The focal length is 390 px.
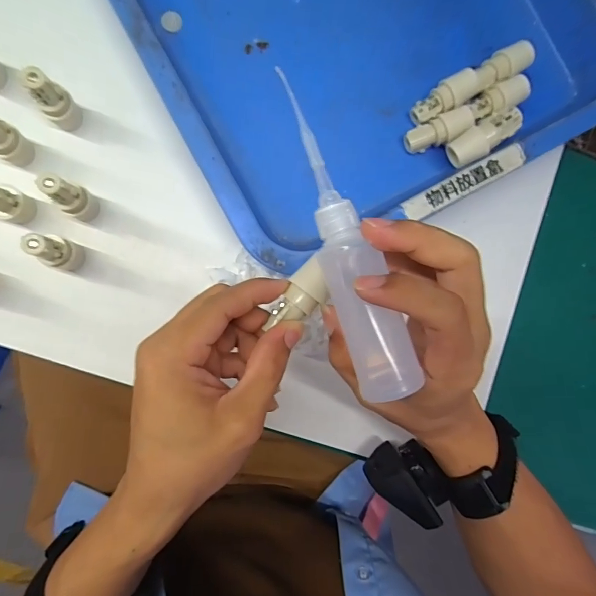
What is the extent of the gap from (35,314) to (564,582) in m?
0.412

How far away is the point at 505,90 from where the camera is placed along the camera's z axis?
0.305 m

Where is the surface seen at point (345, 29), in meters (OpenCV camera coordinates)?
(0.038, -0.213, 0.314)

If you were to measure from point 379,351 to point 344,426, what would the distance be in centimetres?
15.0

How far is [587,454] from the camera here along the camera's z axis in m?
0.584

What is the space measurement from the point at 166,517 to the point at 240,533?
221 mm

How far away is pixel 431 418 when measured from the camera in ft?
0.694

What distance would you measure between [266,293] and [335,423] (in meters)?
0.154

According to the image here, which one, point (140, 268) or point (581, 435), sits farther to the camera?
point (581, 435)

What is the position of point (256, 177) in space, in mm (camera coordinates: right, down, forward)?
(-32, -90, 297)

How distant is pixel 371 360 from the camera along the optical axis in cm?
18.7

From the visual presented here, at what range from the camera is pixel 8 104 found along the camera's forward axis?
28.7 centimetres

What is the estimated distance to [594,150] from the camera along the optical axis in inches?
13.52

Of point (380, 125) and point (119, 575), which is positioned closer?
point (119, 575)

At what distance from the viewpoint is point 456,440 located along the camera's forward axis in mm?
238

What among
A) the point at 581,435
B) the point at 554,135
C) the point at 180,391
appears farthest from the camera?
the point at 581,435

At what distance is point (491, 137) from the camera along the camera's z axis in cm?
28.3

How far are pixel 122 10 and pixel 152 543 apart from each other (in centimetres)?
31.8

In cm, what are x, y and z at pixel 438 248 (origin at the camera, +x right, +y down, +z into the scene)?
(6.2, -2.2, 17.5)

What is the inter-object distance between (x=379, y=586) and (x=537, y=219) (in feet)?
1.057

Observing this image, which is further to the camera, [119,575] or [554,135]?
[554,135]

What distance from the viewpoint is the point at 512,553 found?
265 mm

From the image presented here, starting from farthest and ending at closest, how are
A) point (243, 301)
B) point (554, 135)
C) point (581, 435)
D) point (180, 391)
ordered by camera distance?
point (581, 435), point (554, 135), point (243, 301), point (180, 391)
